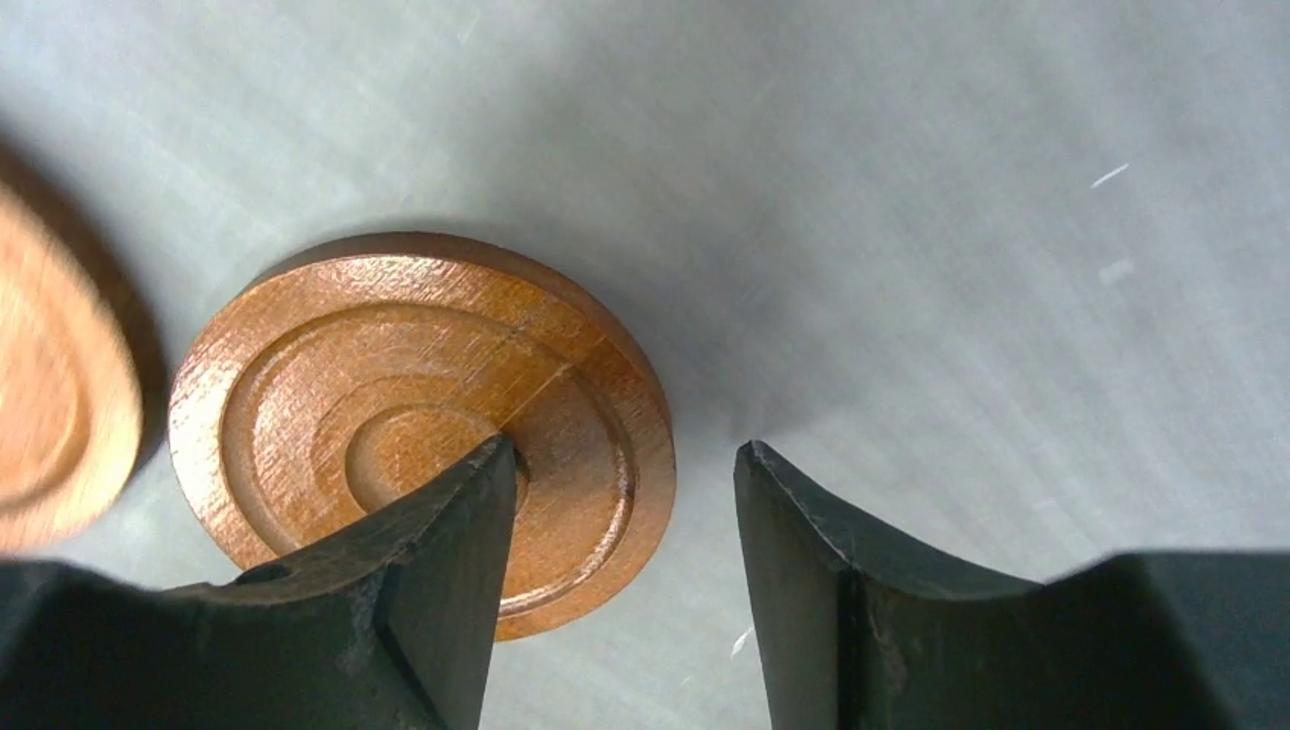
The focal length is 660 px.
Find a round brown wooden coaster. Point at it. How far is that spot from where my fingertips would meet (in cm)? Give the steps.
Where the fingertips would meet: at (623, 453), depth ≈ 14.9 cm
Round brown wooden coaster: at (414, 342), depth ≈ 13.1 cm
Forward = object depth - fingertip depth = 13.1 - 14.9 = -1.8 cm
Right of the fingertips ≈ -4.1 cm
Down from the fingertips ≈ -2.4 cm
Straight-line distance = √(forward² + right² + down²) = √((-1.8)² + (-4.1)² + (-2.4)²) = 5.1 cm
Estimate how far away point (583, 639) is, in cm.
19.0
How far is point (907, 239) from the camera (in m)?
0.130
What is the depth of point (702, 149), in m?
0.120
